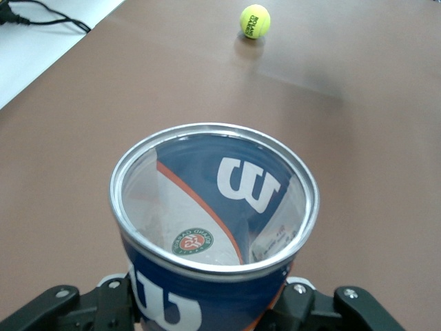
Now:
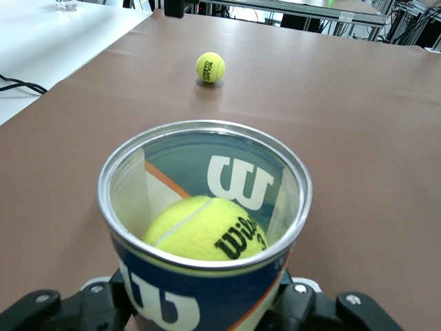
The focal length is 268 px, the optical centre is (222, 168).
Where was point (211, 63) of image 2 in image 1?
[256, 18]
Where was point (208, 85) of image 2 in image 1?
[250, 40]
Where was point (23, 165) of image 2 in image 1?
[75, 110]
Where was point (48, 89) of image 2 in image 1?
[92, 28]
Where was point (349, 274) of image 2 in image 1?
[352, 251]
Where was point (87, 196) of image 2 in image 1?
hidden
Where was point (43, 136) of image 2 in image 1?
[90, 80]
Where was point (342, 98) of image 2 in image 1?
[385, 72]
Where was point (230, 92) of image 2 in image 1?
[271, 51]
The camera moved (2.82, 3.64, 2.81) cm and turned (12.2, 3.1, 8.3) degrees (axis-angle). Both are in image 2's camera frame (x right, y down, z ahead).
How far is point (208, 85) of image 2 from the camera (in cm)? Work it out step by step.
In image 1: (250, 40)
Lens distortion: small
Corrected for the turn = (250, 40) rotated by (-12.2, -3.1, -8.3) degrees = (221, 103)
Disparity in y = 103 − 85 = 18 px
Pixels from centre = 103 − 168 = -65 px
Depth = (focal length × move down − pixels from centre × move ahead) / disparity = (268 × 3.64 − (-65) × 2.81) / 18 = (975.52 − (-182.65)) / 18 = 1158.17 / 18 = 64.3 cm
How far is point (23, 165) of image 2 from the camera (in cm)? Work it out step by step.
In image 1: (75, 110)
Lens distortion: small
Corrected for the turn = (75, 110) rotated by (-12.2, -3.1, -8.3) degrees = (55, 190)
Disparity in x = 55 − 23 = 32 px
Pixels from centre = 55 − 222 = -167 px
Depth = (focal length × move right − pixels from centre × move ahead) / disparity = (268 × 2.82 − (-167) × 2.81) / 32 = (755.76 − (-469.27)) / 32 = 1225.03 / 32 = 38.3 cm
